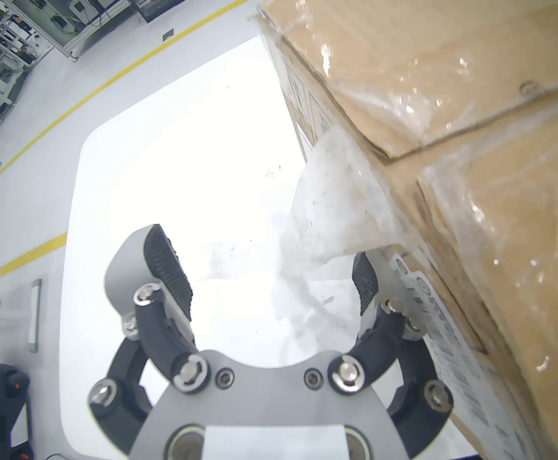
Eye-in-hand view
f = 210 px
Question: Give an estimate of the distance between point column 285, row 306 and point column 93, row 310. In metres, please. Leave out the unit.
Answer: 0.304

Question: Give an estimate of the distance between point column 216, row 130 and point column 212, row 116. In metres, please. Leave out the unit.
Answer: 0.032

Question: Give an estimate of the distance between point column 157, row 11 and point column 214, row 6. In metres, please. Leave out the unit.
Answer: 0.715

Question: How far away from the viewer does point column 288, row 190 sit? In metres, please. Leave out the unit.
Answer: 0.252

